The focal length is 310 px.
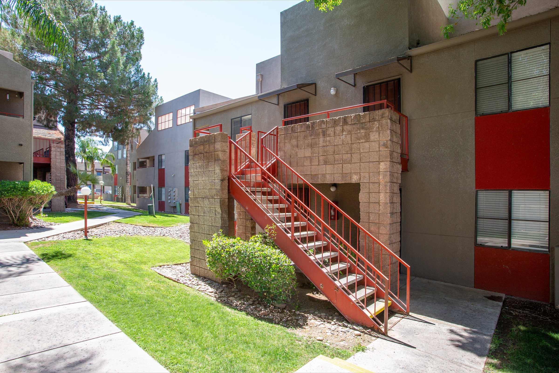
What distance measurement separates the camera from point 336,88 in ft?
31.8

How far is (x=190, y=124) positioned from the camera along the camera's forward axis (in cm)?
2291

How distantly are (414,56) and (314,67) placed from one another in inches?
131

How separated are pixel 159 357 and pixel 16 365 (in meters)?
1.39

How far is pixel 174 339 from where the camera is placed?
154 inches

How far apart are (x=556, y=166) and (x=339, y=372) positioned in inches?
250

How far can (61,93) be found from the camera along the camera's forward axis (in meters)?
19.7

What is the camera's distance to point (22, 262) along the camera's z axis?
6680 mm

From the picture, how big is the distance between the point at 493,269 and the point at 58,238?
12162 millimetres

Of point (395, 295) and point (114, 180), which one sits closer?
point (395, 295)

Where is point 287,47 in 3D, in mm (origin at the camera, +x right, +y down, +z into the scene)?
(276, -5063, 11148)

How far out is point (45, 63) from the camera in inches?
754

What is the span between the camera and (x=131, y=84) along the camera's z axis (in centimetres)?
2181

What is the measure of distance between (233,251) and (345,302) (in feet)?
7.26

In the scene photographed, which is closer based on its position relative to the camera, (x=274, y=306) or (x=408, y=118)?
(x=274, y=306)

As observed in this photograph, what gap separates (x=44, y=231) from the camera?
1060 centimetres

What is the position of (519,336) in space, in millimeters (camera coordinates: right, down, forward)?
(3746, 2331, 4766)

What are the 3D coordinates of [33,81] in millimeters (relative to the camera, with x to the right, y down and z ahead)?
(-10933, -4660, 13617)

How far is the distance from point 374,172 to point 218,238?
3522 millimetres

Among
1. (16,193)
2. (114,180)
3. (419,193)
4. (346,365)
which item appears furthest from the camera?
(114,180)

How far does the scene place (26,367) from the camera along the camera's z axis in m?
3.13

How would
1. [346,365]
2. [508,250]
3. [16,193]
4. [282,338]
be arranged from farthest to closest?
[16,193], [508,250], [282,338], [346,365]

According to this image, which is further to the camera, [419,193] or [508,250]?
[419,193]
